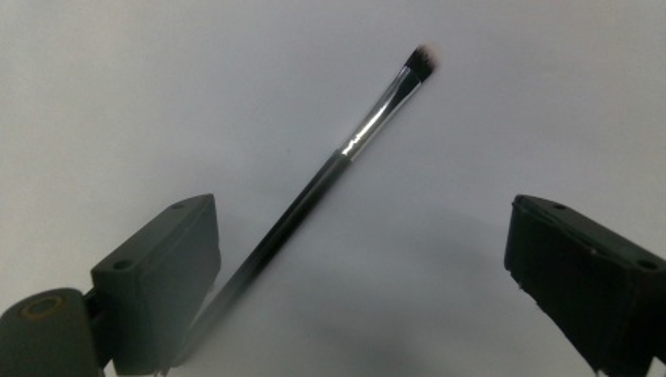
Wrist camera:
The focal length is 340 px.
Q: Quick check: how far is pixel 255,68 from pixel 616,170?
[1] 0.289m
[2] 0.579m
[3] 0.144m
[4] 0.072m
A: 3
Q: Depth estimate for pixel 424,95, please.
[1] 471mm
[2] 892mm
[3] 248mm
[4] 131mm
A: 4
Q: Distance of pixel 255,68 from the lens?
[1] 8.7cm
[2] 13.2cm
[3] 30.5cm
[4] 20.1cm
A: 2
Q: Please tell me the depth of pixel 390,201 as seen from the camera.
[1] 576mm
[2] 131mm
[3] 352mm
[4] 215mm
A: 2
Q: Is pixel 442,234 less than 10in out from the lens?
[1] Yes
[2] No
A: 1
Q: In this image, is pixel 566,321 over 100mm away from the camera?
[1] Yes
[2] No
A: 2
